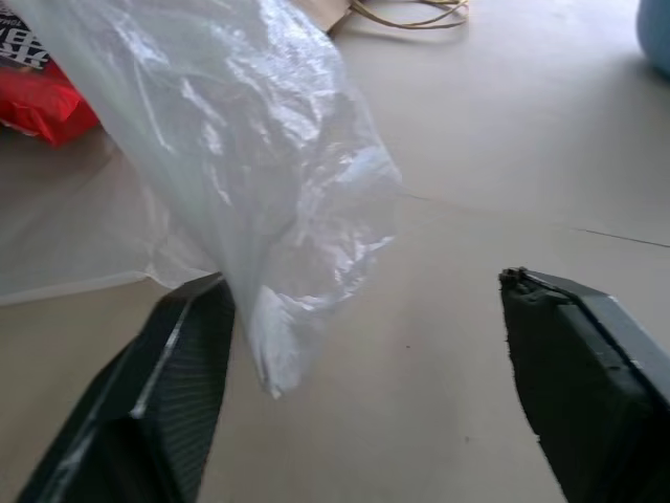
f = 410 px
Estimate the camera's range to the surface at (543, 430). Give it in inches.
around 3.1 inches
Is the surface at (617, 370) or the surface at (258, 362) the nearer one?
the surface at (617, 370)
How far away from the viewer does the surface at (542, 310) sit? Give it in inches.
around 3.1 inches
For this image, determine the depth of the surface at (510, 313). Give it in inches.
around 3.7 inches
From where this photo was taken, how far away is the surface at (349, 265)? Give it in inches.
around 4.8 inches
the surface at (559, 343) further than 4 inches from cam
nope
Judging from the image, how far is the surface at (510, 313) from the surface at (617, 370)? Give it in inches.
around 1.3 inches
